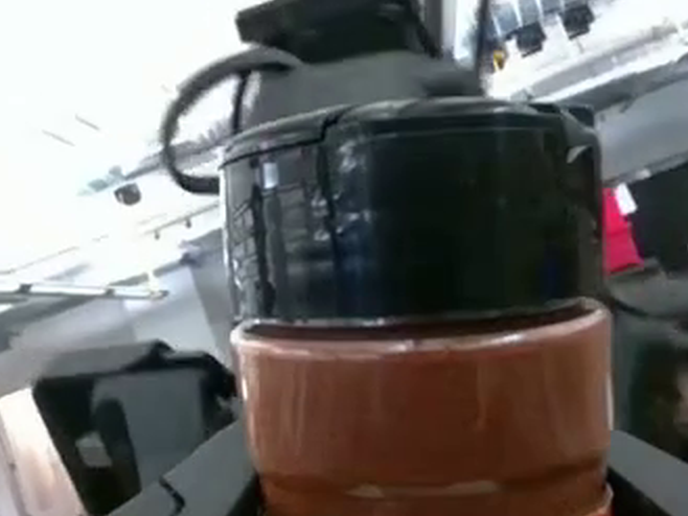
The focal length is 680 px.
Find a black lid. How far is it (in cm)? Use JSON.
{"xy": [410, 207], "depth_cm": 6.1}
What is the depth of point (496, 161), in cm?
6.2
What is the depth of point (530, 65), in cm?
441.3
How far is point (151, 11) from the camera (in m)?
3.173
